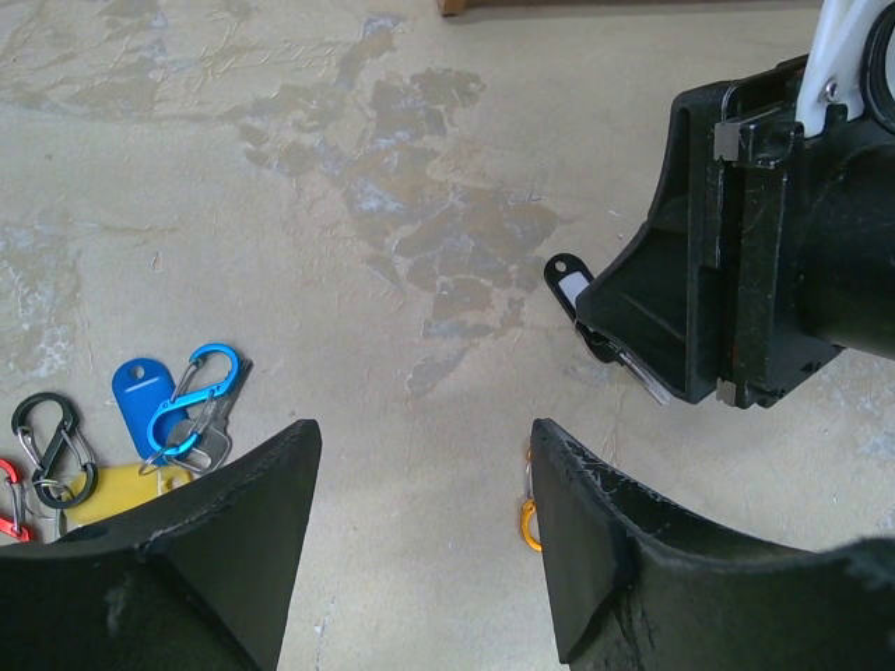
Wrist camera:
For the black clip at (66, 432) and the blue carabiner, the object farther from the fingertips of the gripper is the black clip.
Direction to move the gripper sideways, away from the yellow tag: right.
